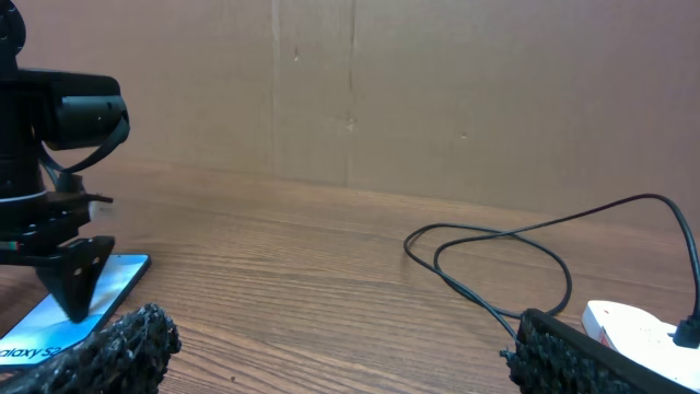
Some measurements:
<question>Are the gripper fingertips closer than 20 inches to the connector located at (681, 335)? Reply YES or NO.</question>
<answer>YES</answer>
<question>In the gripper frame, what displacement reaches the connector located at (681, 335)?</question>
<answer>right: 10.2 inches, down: 5.6 inches and forward: 5.3 inches</answer>
